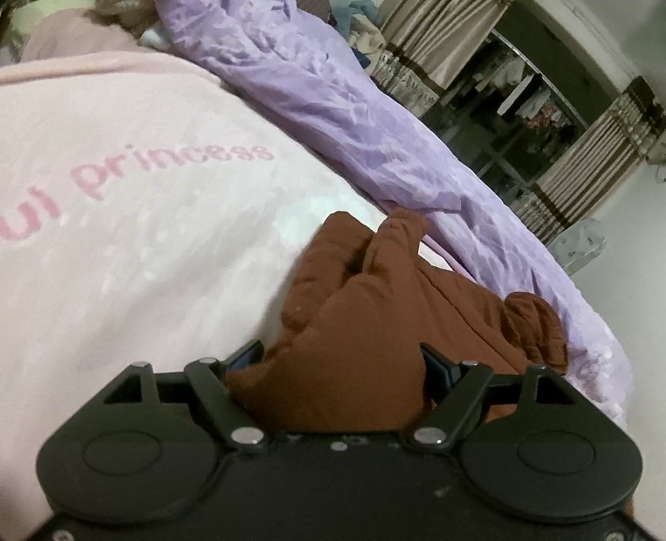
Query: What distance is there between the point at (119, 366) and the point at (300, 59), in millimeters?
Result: Around 647 millimeters.
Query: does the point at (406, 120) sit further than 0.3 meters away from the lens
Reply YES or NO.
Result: YES.
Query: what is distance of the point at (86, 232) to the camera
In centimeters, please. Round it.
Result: 13 centimeters, roughly.
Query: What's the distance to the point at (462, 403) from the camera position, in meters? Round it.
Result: Somewhere near 0.07 meters.
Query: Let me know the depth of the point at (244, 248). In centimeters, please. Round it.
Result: Approximately 21 centimeters.
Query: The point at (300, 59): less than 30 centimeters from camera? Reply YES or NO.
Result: NO.
